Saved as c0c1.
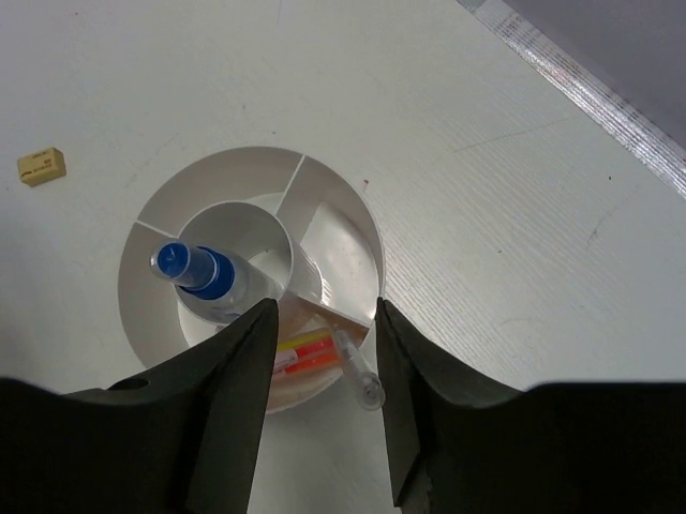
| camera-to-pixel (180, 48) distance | 374 millimeters |
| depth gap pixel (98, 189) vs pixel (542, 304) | 51 millimeters |
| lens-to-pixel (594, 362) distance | 288 millimeters |
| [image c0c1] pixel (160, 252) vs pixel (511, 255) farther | Pixel (511, 255) |
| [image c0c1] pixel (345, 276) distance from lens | 299 millimeters |
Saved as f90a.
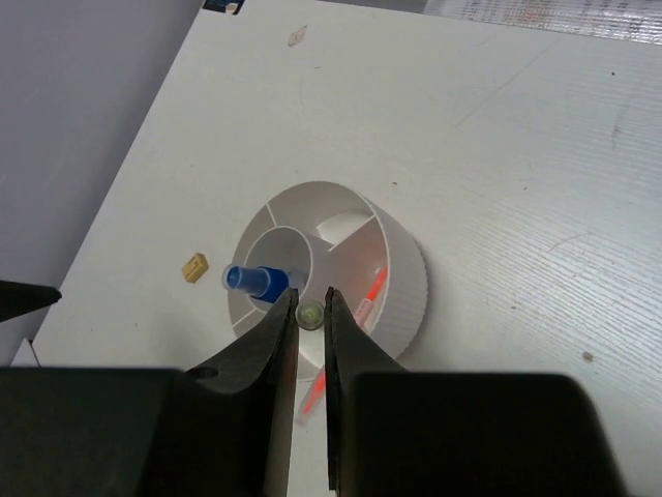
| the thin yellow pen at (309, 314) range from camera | 132 millimeters |
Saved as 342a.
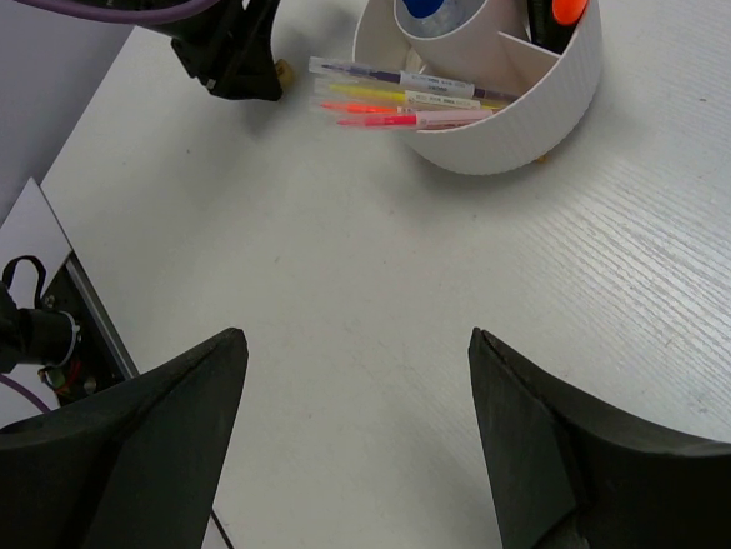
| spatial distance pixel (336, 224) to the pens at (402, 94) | 158 millimeters |
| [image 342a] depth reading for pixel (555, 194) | 334 millimeters |
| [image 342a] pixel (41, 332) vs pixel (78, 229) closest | Pixel (41, 332) |
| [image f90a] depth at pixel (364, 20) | 451 millimeters |
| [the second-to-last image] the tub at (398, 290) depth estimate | 268 millimeters |
